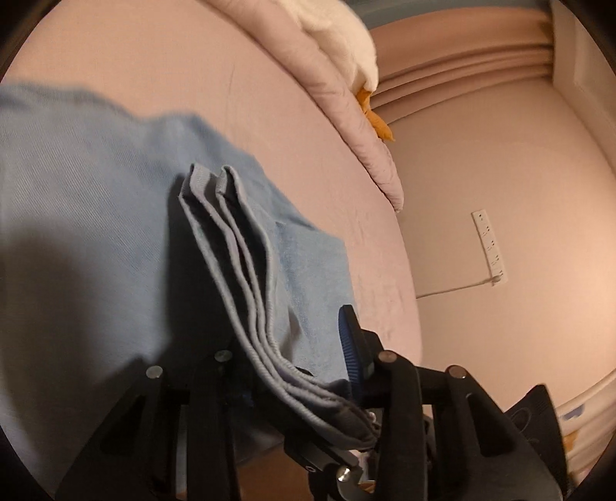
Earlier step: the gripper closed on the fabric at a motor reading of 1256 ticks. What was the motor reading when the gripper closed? The motor reading was 1256 ticks.
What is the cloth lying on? It is lying on a soft pink surface that looks like a bed.
Along the viewing direction, how far away is the white power strip at <489, 243>? Answer in mm. Return JSON. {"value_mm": 1182}
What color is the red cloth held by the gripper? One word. Blue
depth from camera for the bed at <269, 96>
Answer in mm. Return JSON. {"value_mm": 288}
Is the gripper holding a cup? No, it is holding a fold of cloth.
Quick check: how far is the bed at <269, 96> from the white power strip at <489, 243>? Answer in mm. Return JSON. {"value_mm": 1494}
